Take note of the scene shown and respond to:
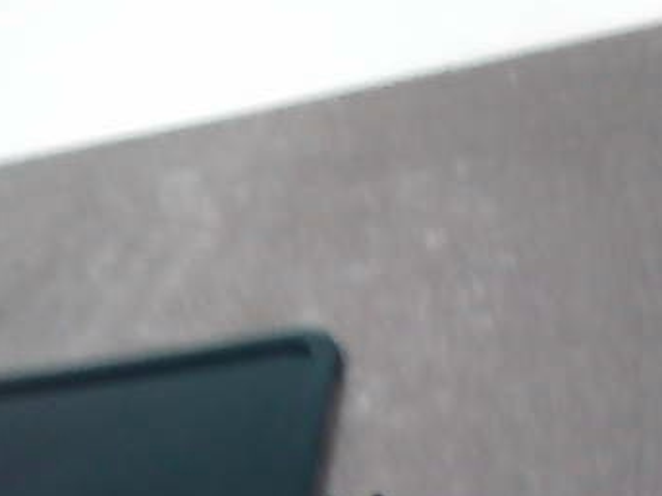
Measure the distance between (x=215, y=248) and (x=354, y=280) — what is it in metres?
0.12

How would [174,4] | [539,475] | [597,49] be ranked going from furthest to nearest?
[174,4], [597,49], [539,475]

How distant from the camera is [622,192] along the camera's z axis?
46.9 cm

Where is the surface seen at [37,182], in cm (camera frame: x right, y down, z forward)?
(-24.2, -5.3, 73.3)

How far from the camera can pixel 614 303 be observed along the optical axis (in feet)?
1.26

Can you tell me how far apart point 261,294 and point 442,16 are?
1.067 feet

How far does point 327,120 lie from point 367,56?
0.236 feet

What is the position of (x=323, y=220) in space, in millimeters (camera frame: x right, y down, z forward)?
(-5, -16, 535)

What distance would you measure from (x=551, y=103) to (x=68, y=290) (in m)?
0.34

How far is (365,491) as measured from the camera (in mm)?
322

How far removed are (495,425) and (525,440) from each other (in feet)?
0.05

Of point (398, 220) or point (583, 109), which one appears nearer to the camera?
point (398, 220)

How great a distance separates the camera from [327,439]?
35.3 centimetres

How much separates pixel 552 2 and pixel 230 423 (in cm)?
45.5

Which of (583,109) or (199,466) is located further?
(583,109)

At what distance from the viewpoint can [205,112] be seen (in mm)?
754

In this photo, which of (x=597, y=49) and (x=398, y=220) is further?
(x=597, y=49)

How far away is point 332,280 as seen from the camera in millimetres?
467

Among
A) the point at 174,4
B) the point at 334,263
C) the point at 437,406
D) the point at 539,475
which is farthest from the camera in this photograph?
the point at 174,4

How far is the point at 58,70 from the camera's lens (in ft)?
2.47

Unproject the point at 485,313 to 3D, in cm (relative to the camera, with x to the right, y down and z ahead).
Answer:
(7.2, 3.1, 40.3)

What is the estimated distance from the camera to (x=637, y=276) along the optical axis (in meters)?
0.40

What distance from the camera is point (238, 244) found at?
1.757 feet
